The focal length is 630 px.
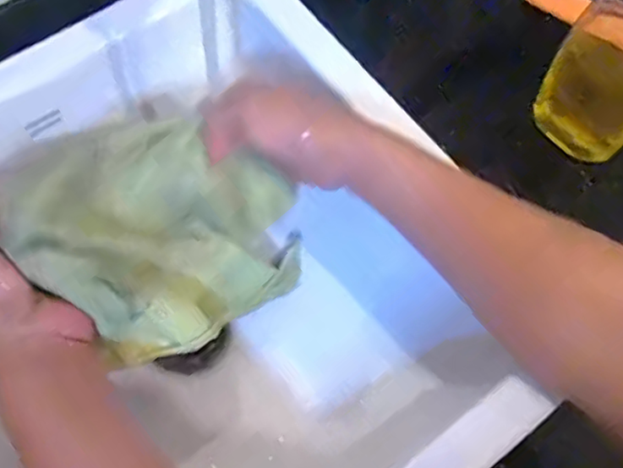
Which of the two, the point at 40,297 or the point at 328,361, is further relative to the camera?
the point at 328,361

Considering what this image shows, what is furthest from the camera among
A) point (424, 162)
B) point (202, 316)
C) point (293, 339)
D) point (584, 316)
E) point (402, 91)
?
point (402, 91)

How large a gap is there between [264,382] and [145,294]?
0.386ft

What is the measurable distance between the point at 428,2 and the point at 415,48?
0.05 metres

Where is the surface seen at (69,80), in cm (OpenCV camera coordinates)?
(-17.7, -11.2, 45.7)

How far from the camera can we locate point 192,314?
409 mm

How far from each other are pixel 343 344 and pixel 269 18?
24.3 centimetres

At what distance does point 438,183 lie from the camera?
367mm

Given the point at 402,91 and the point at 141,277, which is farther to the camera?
the point at 402,91

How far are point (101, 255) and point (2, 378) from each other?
86 millimetres

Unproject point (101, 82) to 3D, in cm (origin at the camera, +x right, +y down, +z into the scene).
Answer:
(-15.6, -11.2, 46.4)

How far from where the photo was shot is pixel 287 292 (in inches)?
18.76

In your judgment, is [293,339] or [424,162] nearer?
[424,162]

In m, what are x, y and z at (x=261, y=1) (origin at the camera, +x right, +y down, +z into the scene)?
(-0.037, -0.171, 0.463)

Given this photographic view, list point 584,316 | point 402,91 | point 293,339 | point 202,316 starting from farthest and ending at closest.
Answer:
point 402,91 > point 293,339 > point 202,316 > point 584,316

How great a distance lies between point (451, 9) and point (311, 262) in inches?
14.06

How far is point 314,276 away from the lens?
47.9 cm

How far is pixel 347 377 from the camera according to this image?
44.8 cm

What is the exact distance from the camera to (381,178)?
1.233 feet

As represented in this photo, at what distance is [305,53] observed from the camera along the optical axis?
444mm

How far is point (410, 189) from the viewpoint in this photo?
0.37 metres

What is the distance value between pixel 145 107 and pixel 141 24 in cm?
6.4

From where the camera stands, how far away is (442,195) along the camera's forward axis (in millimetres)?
366
